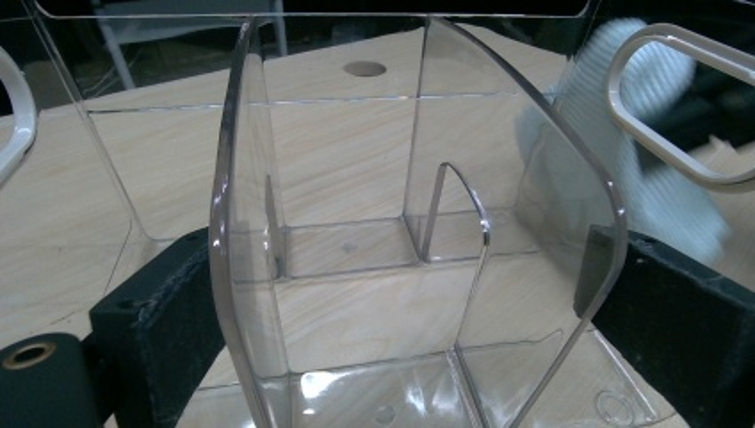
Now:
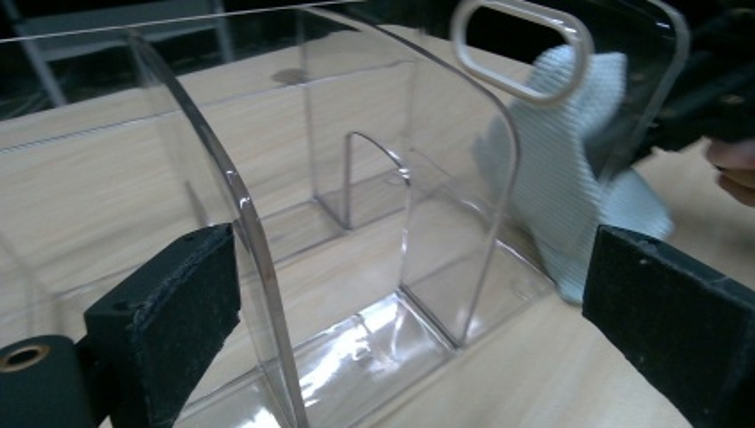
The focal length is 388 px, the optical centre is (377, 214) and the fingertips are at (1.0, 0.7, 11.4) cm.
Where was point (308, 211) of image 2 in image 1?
[392, 228]
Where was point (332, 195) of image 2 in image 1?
[417, 219]
